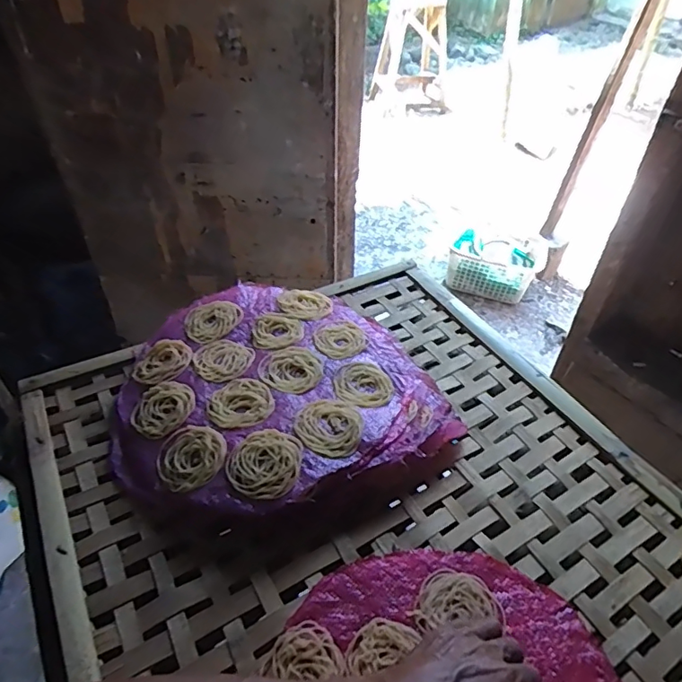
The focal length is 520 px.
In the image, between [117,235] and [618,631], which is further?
[117,235]

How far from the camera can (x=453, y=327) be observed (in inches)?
30.28

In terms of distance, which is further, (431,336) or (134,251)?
(134,251)

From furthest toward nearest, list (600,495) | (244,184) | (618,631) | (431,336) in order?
(244,184), (431,336), (600,495), (618,631)

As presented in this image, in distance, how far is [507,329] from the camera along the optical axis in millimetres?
2173

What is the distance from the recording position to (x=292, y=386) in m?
0.612

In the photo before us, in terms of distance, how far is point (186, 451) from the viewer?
0.542 m

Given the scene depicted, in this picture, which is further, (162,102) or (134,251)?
(134,251)

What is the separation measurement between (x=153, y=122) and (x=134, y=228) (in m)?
0.317

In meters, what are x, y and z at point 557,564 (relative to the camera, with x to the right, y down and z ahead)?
(0.216, 0.223, 0.516)

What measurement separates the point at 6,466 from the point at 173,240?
76.1cm

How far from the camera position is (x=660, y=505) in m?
0.561

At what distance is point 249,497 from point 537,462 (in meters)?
0.332

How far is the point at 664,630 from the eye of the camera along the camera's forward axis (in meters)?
0.473

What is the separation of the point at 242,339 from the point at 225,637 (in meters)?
0.346

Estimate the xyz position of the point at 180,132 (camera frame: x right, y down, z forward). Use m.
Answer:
(-0.374, -0.488, 1.208)

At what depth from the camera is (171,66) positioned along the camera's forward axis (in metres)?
1.089

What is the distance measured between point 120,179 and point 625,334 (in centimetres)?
116.2

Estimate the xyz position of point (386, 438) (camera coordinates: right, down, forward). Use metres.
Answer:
(0.049, 0.106, 0.562)

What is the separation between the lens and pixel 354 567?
496 mm

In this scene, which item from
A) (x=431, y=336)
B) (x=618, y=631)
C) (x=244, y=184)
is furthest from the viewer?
(x=244, y=184)

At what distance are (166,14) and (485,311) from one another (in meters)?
1.676

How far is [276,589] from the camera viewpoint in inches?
19.24
